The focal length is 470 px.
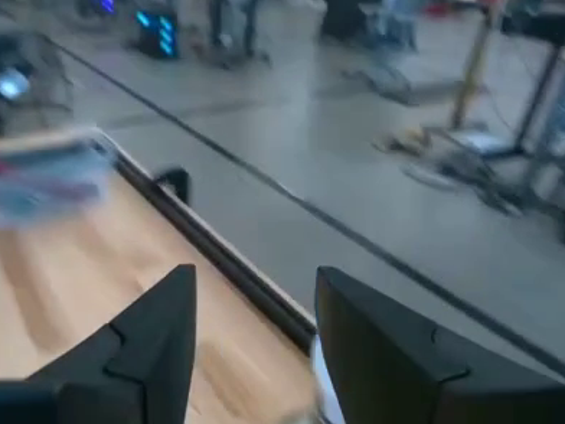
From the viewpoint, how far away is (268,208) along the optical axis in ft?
8.235

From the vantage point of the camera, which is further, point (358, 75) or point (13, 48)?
point (358, 75)

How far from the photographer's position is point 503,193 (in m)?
2.979

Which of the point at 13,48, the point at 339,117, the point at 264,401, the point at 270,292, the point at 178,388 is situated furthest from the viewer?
the point at 339,117

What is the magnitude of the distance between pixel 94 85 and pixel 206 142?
1502mm

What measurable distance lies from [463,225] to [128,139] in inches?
82.50

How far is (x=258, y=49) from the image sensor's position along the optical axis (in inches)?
218.11

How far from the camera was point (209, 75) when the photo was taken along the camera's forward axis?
4623 millimetres

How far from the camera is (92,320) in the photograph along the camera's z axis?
46.1 centimetres

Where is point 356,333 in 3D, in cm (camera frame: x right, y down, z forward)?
(1.3, 2.1, 8.5)

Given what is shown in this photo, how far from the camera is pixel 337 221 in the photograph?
8.216ft

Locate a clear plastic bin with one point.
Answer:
[33, 178]

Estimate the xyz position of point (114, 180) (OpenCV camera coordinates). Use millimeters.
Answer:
(-269, -50, 723)

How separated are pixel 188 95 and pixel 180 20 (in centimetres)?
178.9

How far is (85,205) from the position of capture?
0.642m

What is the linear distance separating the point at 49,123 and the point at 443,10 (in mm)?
4654

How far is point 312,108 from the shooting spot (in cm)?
406.0

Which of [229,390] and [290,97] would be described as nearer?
[229,390]
